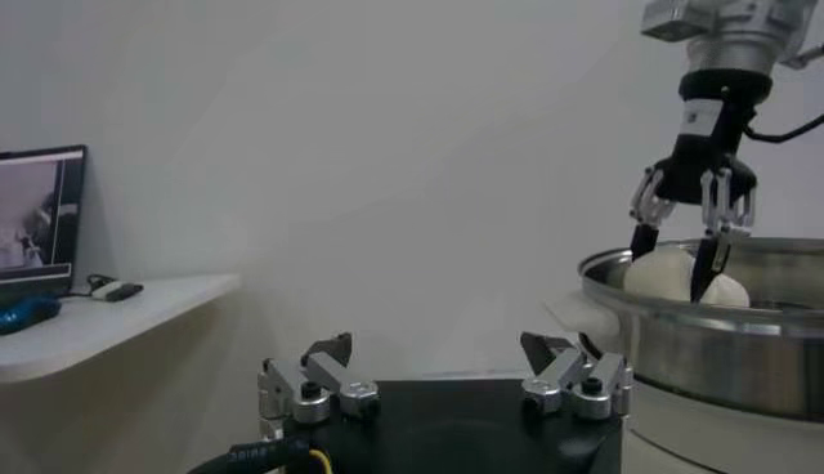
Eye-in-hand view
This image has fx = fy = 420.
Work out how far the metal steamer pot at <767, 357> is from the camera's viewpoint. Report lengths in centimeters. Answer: 27.2
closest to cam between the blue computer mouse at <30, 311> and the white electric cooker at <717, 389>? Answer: white electric cooker
